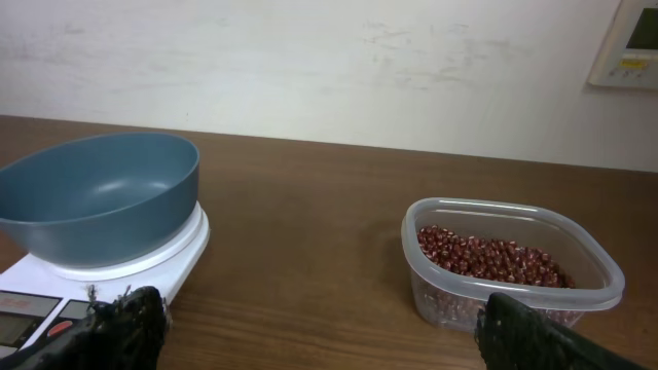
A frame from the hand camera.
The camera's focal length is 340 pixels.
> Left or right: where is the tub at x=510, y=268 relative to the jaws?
Right
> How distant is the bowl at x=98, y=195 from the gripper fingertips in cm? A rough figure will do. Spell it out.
Thirty-six centimetres
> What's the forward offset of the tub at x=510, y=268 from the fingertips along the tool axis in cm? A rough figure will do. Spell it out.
Seventeen centimetres
